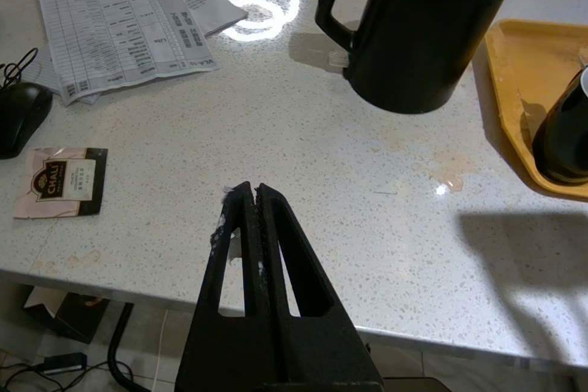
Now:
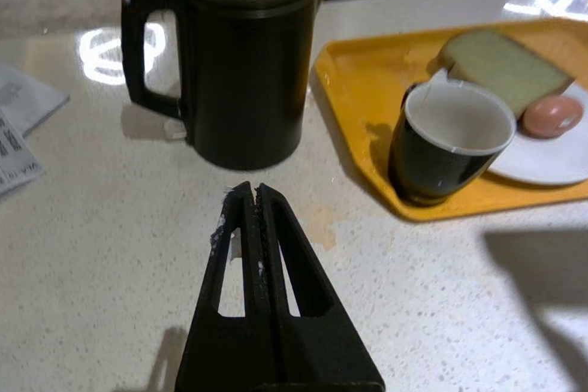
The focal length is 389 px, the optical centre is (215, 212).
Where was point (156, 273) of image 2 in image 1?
[297, 167]
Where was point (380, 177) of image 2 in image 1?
[524, 144]
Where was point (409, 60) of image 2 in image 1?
[585, 54]
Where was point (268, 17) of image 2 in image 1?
out of view
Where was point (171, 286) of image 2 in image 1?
[308, 180]
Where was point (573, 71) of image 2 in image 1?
out of view
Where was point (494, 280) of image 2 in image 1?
out of view
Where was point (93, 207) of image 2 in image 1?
[254, 105]
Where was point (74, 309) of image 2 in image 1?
[226, 174]
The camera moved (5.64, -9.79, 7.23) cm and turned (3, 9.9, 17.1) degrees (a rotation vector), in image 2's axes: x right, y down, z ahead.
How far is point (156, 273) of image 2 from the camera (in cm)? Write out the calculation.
Same point in image 1: (297, 167)
Lens distortion: small
Without the rotation = (297, 167) rotated by (-3, -9.9, -17.1) degrees = (216, 176)
Shift in y = 176 - 273 = -97 px
Pixels from centre = 176 - 212 = -36 px
Depth = (focal length * move down - pixels from centre * move ahead) / shift = (389 * (-9.79) - (-36) * 7.23) / (-97) = (-3808.31 - (-260.28)) / (-97) = -3548.03 / (-97) = 36.6 cm
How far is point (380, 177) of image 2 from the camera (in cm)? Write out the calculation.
Same point in image 1: (524, 144)
Lens distortion: too large to triangulate
Depth ~ 38.9 cm
